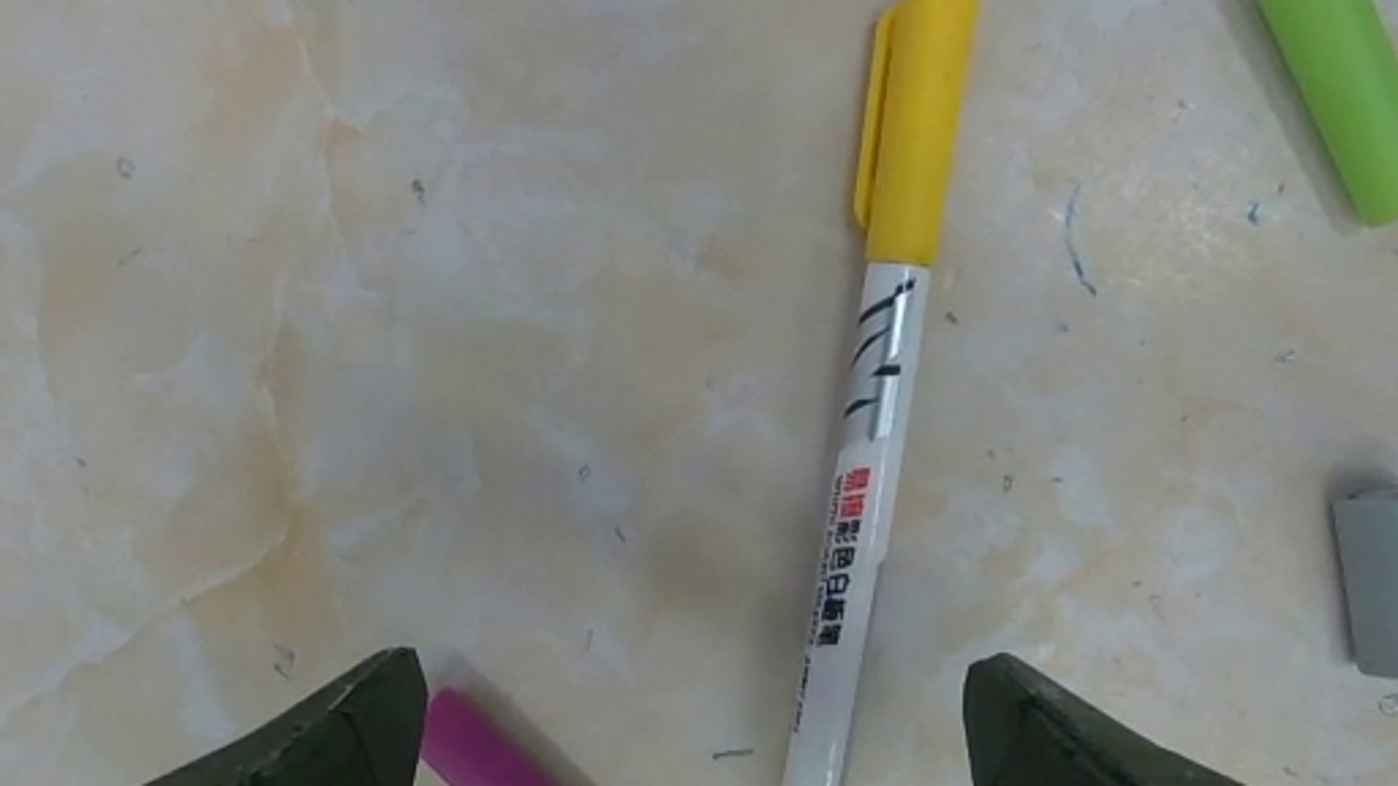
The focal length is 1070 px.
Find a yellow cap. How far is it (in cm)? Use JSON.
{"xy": [923, 44], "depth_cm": 15.7}
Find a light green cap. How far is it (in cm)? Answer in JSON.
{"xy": [1315, 1], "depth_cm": 15.2}
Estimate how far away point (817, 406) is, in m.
0.178
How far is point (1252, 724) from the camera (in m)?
0.182
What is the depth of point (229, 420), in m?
0.186
